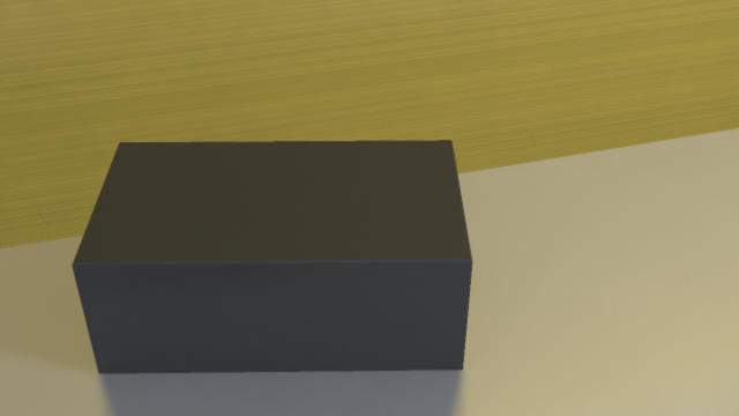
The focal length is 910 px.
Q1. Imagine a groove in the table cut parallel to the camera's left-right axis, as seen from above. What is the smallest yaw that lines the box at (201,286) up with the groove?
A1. 1 degree

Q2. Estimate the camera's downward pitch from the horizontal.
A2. 36 degrees

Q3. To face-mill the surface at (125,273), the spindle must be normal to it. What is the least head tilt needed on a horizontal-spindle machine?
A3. 0 degrees

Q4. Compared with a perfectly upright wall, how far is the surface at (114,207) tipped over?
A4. 90 degrees

